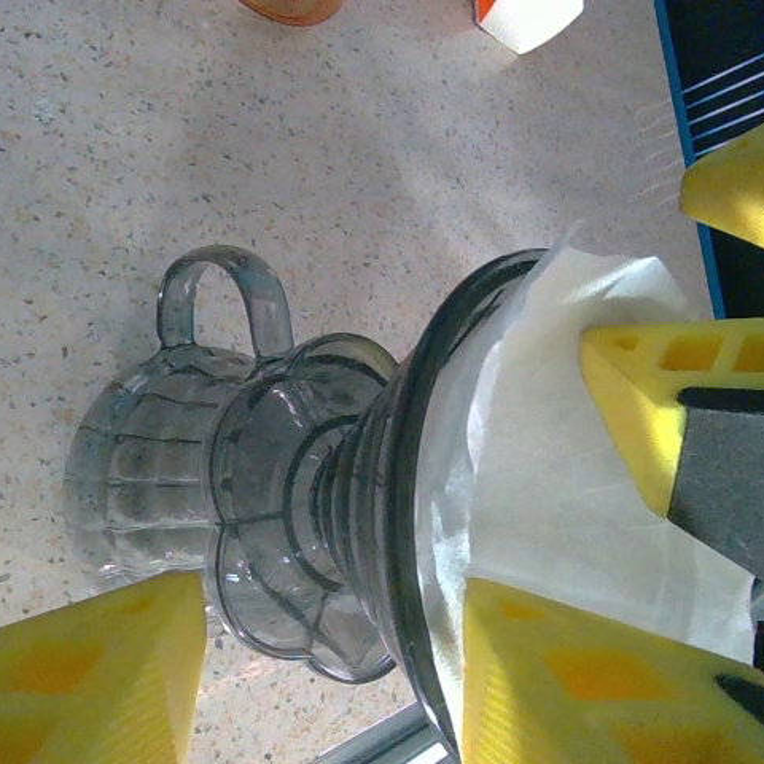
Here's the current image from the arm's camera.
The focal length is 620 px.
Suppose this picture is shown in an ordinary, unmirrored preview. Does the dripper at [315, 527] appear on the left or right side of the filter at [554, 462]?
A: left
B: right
A

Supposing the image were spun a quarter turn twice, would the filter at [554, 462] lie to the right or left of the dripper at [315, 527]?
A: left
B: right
A

